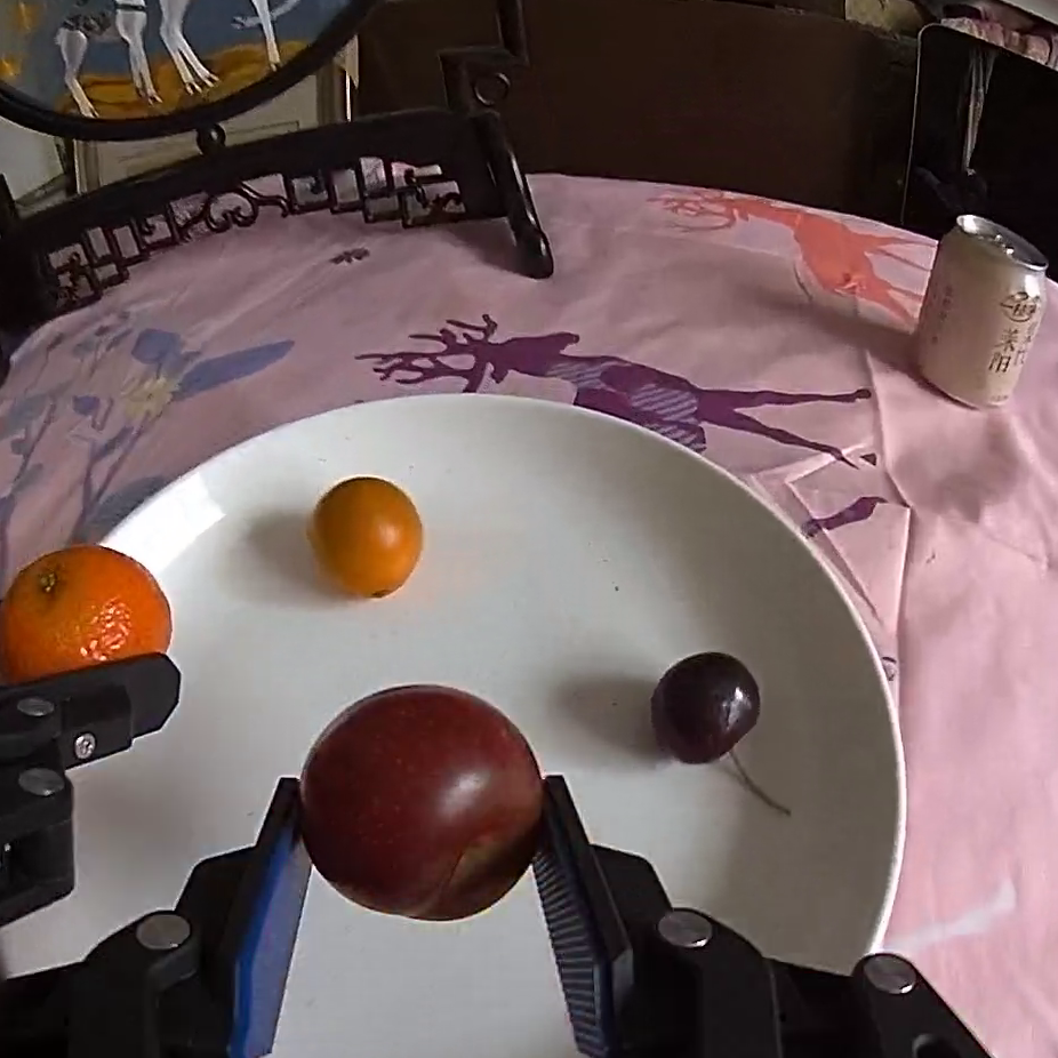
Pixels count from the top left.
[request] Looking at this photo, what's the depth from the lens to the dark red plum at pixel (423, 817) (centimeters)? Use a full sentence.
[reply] From the lens, the dark red plum at pixel (423, 817) is about 9.6 centimeters away.
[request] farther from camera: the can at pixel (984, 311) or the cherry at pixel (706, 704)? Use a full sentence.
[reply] Of the can at pixel (984, 311) and the cherry at pixel (706, 704), the more remote from the camera is the can.
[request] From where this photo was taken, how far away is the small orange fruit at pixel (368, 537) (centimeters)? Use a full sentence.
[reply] The small orange fruit at pixel (368, 537) sits 21.0 centimeters from the camera.
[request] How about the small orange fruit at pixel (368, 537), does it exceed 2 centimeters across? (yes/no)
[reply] yes
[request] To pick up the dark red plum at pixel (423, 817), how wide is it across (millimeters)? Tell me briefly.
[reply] The dark red plum at pixel (423, 817) measures 37 millimeters across.
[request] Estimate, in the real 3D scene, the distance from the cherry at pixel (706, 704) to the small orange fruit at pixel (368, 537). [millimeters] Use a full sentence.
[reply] The real-world distance between the cherry at pixel (706, 704) and the small orange fruit at pixel (368, 537) is approximately 108 millimeters.
